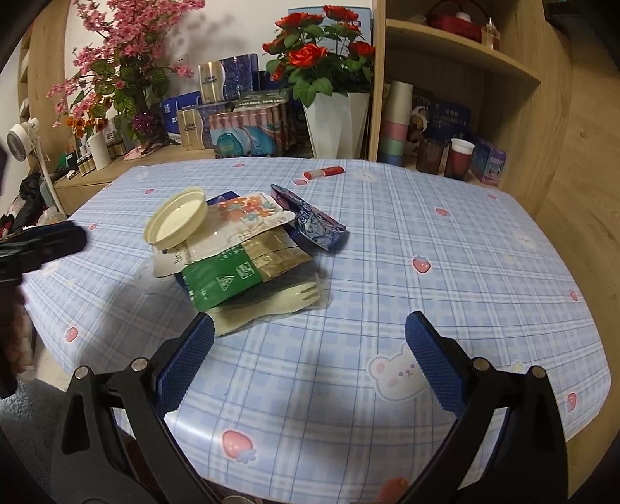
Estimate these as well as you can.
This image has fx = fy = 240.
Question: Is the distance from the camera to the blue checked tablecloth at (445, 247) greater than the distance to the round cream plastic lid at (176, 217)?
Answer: yep

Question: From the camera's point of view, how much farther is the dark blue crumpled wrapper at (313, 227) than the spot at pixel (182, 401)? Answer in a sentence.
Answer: In this image, the dark blue crumpled wrapper at (313, 227) is behind the spot at pixel (182, 401) by roughly 11 centimeters.

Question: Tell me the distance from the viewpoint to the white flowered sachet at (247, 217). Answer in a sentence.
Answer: The white flowered sachet at (247, 217) lies at roughly 28 centimeters from the camera.

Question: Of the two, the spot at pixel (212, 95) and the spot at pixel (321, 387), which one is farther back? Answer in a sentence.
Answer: Of the spot at pixel (212, 95) and the spot at pixel (321, 387), the one with the larger depth is the spot at pixel (212, 95).

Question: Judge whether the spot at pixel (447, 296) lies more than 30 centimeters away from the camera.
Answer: nope

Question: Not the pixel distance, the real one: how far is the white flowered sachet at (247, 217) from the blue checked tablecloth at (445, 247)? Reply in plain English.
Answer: Straight-line distance, the white flowered sachet at (247, 217) to the blue checked tablecloth at (445, 247): 27 centimeters.

